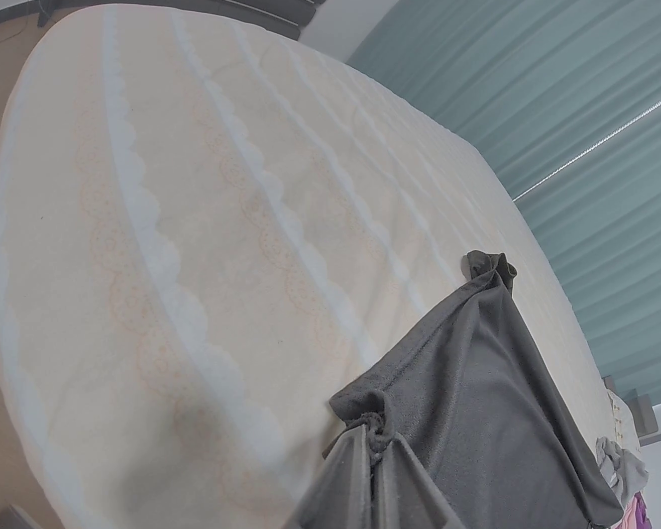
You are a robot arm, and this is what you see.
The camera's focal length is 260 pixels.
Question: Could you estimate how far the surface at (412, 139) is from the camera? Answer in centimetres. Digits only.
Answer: 42.2

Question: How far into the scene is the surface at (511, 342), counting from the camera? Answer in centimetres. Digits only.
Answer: 23.7

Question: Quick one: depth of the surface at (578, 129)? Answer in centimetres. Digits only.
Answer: 93.2

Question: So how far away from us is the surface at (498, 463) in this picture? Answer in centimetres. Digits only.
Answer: 14.2

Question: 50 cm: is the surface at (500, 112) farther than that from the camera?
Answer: Yes.

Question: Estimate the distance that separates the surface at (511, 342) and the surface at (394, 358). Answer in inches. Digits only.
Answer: 7.4

